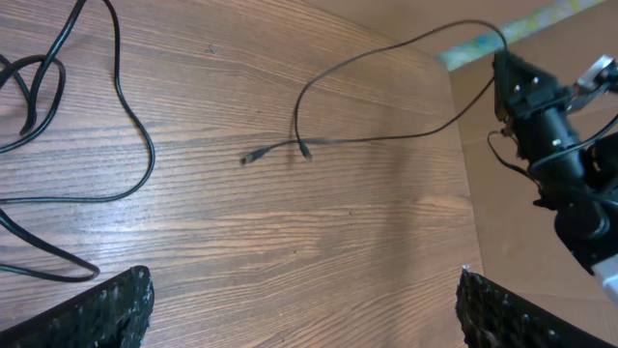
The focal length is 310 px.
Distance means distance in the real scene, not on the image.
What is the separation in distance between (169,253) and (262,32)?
1.178 ft

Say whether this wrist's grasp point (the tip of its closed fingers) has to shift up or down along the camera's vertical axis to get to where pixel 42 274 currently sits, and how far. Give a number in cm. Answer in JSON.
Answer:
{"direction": "down", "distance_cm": 5.9}

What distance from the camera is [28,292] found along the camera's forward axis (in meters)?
0.28

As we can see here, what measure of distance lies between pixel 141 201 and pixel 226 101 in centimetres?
17.5

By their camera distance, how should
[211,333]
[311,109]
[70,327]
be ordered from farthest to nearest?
[311,109]
[211,333]
[70,327]

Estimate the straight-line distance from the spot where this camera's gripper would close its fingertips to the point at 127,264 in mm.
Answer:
314

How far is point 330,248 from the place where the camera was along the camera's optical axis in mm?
510

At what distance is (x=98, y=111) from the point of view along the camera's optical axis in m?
0.34

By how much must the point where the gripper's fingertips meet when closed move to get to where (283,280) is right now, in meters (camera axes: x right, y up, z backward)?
(-0.037, -0.118, -0.352)

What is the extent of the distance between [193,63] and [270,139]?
0.486ft

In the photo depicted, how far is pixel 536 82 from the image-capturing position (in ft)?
1.29

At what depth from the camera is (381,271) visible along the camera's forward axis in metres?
0.57

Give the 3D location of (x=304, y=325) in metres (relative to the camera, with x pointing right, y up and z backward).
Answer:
(-0.008, -0.220, -0.456)

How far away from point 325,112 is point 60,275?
0.43 metres

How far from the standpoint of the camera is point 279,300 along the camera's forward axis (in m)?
0.44

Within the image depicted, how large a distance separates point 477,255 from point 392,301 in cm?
36.2

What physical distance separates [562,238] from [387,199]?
0.31 meters

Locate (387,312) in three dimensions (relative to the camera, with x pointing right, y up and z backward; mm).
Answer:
(140, -250, -565)

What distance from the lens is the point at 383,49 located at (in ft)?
2.32

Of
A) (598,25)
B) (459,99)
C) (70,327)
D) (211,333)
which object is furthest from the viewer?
(459,99)

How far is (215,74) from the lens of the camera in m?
0.44

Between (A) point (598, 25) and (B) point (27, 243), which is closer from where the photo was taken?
(B) point (27, 243)

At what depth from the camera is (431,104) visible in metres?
0.79

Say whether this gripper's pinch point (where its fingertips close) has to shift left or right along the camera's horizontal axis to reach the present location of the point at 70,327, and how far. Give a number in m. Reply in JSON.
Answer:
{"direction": "left", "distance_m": 0.048}

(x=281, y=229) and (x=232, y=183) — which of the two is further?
(x=281, y=229)

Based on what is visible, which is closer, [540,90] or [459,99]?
[540,90]

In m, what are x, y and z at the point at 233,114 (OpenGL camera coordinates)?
(-0.109, 0.084, -0.444)
